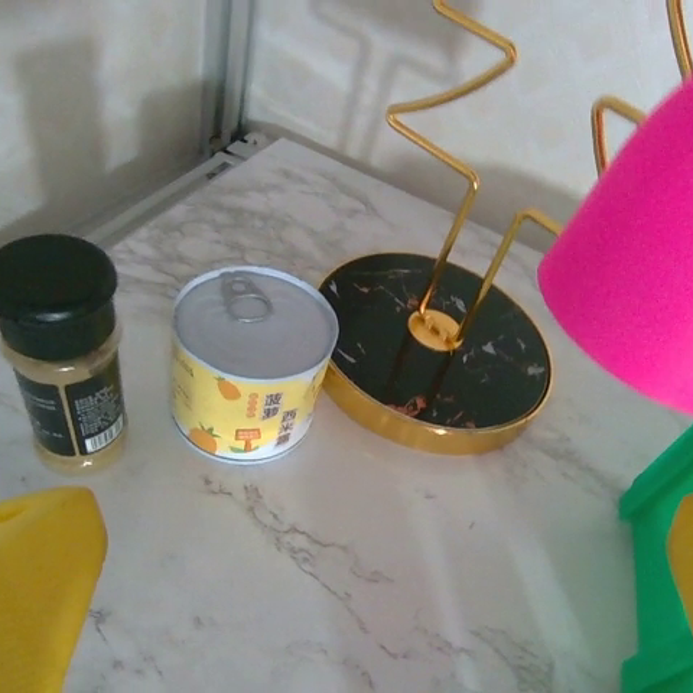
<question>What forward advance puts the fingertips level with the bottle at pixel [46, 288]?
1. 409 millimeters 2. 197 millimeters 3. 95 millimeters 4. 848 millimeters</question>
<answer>3</answer>
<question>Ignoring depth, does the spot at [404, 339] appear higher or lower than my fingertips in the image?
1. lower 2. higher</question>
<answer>2</answer>
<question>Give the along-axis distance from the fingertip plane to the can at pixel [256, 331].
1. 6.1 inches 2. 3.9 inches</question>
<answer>1</answer>
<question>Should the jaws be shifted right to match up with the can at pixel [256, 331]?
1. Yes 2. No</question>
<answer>2</answer>
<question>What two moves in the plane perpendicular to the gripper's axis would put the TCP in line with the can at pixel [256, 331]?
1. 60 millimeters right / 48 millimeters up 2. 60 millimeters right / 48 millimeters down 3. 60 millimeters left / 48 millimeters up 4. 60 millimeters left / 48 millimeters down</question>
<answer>4</answer>
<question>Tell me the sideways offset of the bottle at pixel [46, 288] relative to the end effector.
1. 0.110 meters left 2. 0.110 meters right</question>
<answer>1</answer>
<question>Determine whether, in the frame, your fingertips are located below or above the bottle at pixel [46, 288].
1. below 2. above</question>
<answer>1</answer>
